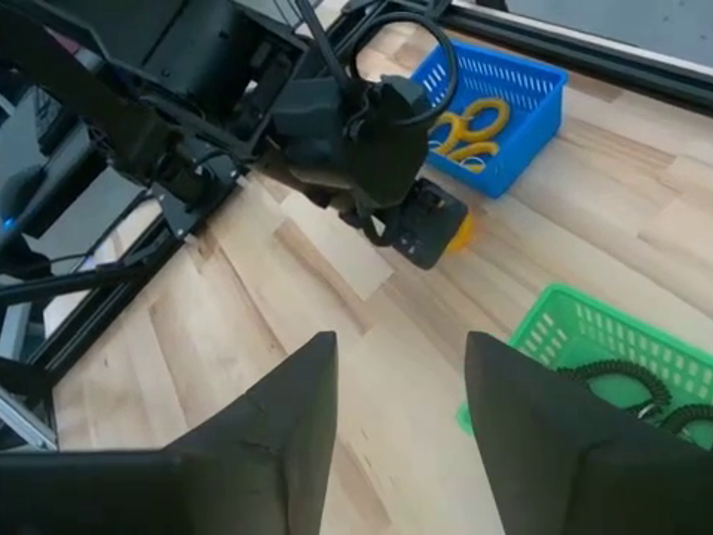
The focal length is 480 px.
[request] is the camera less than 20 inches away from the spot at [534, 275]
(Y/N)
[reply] Y
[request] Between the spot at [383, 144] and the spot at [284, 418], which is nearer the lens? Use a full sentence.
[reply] Of the spot at [284, 418] and the spot at [383, 144], nearest the camera position is the spot at [284, 418].
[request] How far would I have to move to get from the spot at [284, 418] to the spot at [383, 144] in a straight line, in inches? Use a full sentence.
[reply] The spot at [284, 418] and the spot at [383, 144] are 8.7 inches apart.
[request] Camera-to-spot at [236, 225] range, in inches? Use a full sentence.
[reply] In camera coordinates, the spot at [236, 225] has a depth of 24.8 inches.
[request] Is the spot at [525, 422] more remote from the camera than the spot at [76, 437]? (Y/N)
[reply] N
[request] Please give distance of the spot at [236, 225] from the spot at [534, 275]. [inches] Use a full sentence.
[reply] A straight line from the spot at [236, 225] to the spot at [534, 275] would be 15.4 inches long.
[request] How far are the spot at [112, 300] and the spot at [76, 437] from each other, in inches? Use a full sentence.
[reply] The real-world distance between the spot at [112, 300] and the spot at [76, 437] is approximately 7.2 inches.
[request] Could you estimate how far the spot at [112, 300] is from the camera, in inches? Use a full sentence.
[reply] The range from the camera to the spot at [112, 300] is 26.8 inches.
